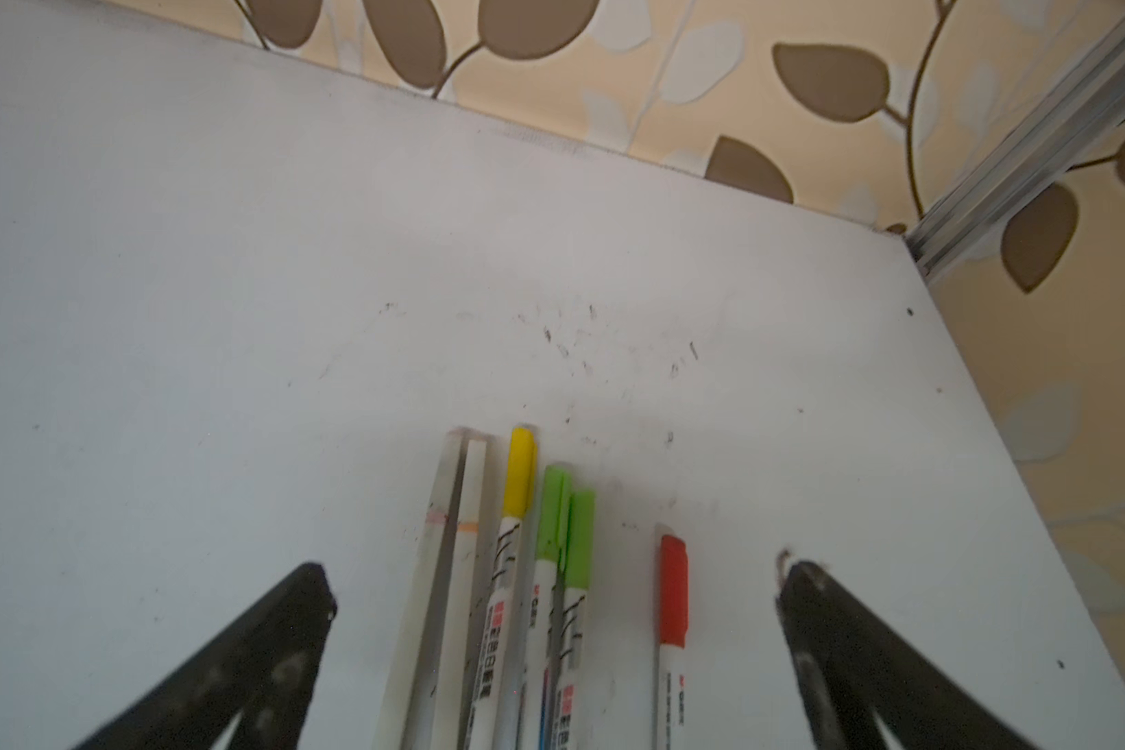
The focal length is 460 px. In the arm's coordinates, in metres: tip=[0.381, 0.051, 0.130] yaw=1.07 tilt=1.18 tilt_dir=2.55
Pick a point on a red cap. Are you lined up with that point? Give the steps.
Red cap: pixel (674, 588)
Spot straight below the gripper: (486, 663)
Offset right in the picture ≈ 0.081 m
Offset up in the picture ≈ 0.027 m
Picture right, in the arm's axes = (cos(yaw), sin(yaw)) = (cos(1.07), sin(1.07)) = (0.480, 0.877)
Picture up, in the arm's axes = (-sin(yaw), cos(yaw)) = (-0.877, 0.480)
Move = offset right * picture right + offset up * picture up = 0.081 * (0.480, 0.877) + 0.027 * (-0.877, 0.480) = (0.015, 0.084) m
Target = tip + move = (0.381, 0.051) + (0.015, 0.084) = (0.396, 0.135) m
Distance to move = sqrt(0.015^2 + 0.084^2) = 0.085 m
Lined up (within 0.02 m)? 0.085 >= 0.02, so no
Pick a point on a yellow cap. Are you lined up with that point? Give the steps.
Yellow cap: pixel (523, 443)
Spot straight below the gripper: (486, 663)
Offset right in the picture ≈ 0.010 m
Offset up in the picture ≈ 0.085 m
Picture right, in the arm's axes = (cos(yaw), sin(yaw)) = (cos(1.07), sin(1.07)) = (0.480, 0.877)
Picture up, in the arm's axes = (-sin(yaw), cos(yaw)) = (-0.877, 0.480)
Move = offset right * picture right + offset up * picture up = 0.010 * (0.480, 0.877) + 0.085 * (-0.877, 0.480) = (-0.070, 0.050) m
Target = tip + move = (0.381, 0.051) + (-0.070, 0.050) = (0.311, 0.101) m
Distance to move = sqrt((-0.070)^2 + 0.050^2) = 0.086 m
Lined up (within 0.02 m)? 0.086 >= 0.02, so no
